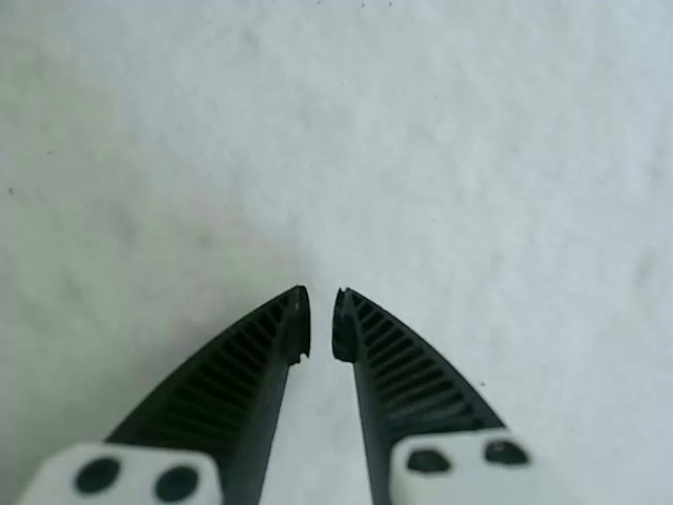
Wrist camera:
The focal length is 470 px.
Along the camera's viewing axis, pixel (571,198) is 181 mm out.
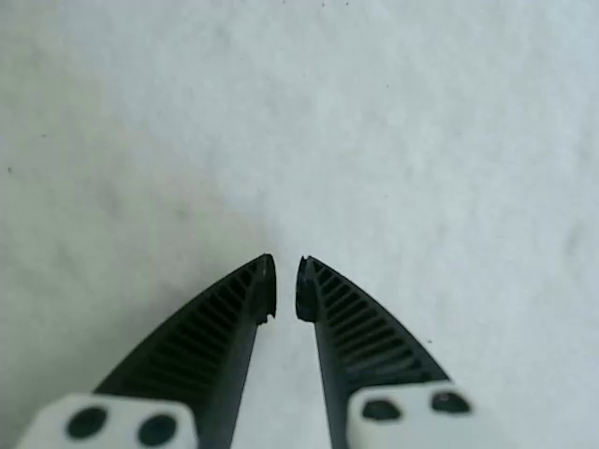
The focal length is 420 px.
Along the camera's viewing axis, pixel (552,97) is 192 mm out.
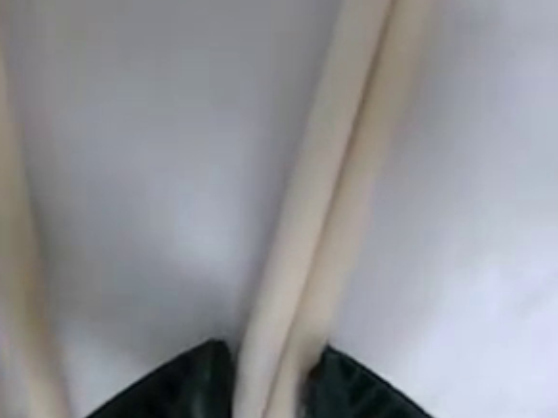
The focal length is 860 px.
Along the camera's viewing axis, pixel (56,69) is 124 mm out.
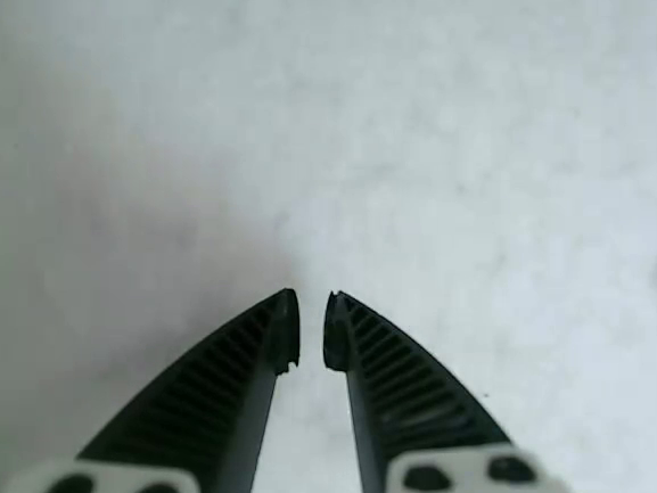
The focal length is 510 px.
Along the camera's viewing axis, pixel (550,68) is 177 mm out.
